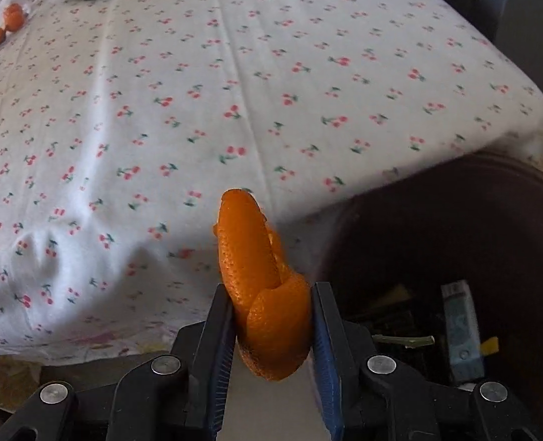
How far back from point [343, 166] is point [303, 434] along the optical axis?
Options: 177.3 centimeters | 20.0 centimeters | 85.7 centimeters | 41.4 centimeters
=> 20.0 centimeters
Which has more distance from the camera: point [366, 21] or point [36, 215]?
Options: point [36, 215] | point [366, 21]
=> point [366, 21]
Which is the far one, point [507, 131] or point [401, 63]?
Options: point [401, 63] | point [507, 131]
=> point [401, 63]
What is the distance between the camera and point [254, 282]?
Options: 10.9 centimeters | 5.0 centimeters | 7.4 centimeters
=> 10.9 centimeters
